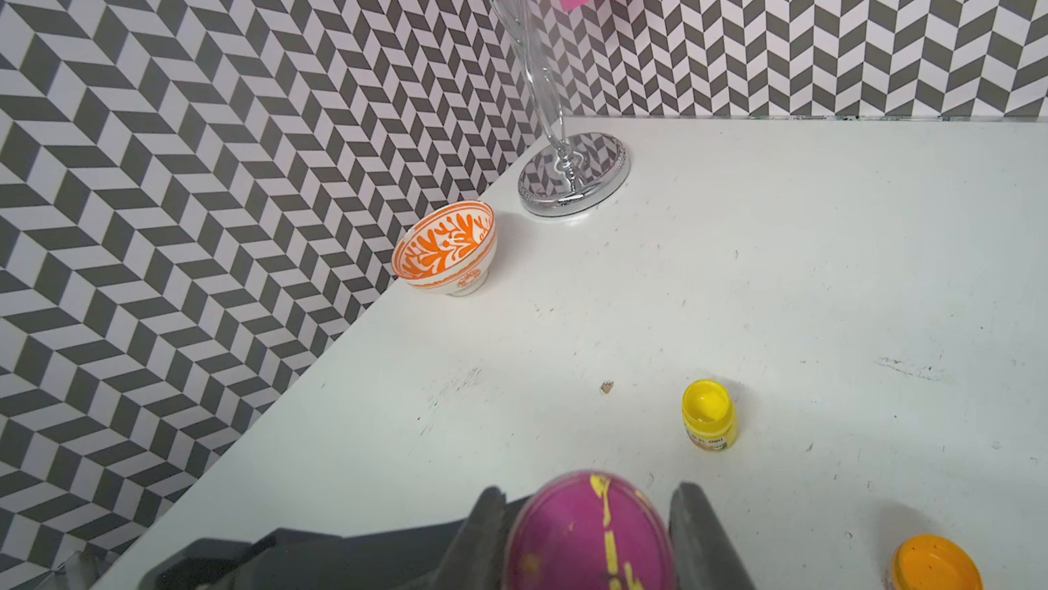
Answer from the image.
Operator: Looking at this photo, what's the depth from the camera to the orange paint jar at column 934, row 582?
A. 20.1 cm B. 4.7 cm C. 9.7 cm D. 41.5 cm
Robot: A. 20.1 cm
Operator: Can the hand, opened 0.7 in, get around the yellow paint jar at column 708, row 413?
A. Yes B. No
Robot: B. No
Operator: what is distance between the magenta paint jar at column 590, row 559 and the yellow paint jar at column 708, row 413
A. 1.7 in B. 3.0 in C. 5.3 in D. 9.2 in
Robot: D. 9.2 in
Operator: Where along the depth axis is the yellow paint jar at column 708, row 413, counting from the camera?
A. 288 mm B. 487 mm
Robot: A. 288 mm
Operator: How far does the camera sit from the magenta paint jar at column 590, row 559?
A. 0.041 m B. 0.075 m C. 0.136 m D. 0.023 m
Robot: B. 0.075 m
